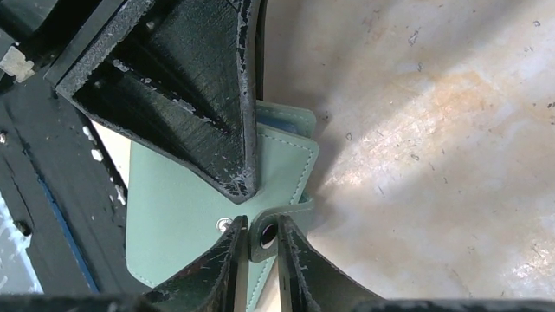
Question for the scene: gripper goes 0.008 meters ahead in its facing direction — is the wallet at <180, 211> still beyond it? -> Yes.
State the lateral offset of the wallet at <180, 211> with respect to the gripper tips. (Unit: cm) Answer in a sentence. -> The arm's lateral step to align the jaws with the wallet at <180, 211> is 4.0 centimeters to the left.
